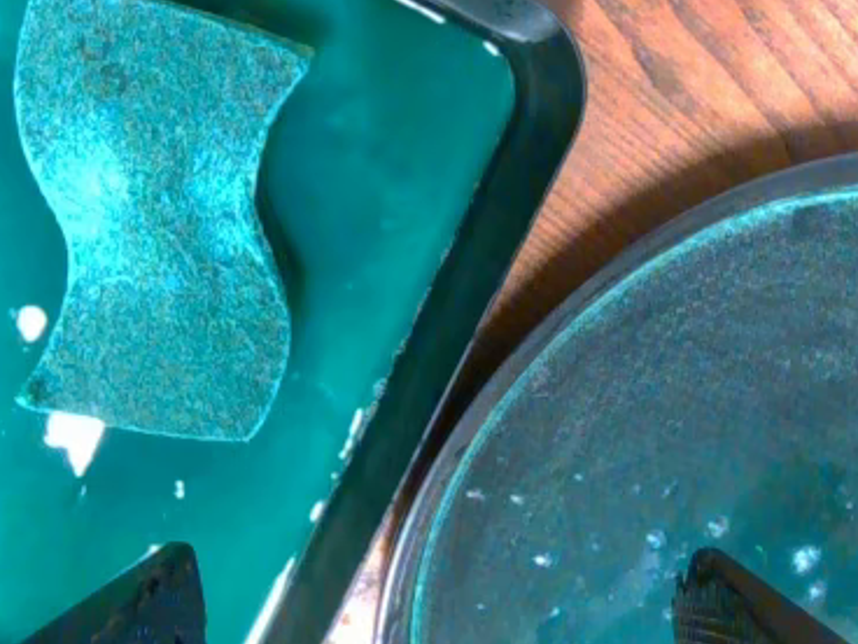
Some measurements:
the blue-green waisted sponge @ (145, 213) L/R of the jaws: Left
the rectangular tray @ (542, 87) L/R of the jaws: Right
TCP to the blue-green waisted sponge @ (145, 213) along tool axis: 12 centimeters
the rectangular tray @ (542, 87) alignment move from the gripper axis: Right 3 centimeters, up 4 centimeters
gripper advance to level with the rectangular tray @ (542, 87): 16 centimeters
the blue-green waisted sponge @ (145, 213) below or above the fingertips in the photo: Above
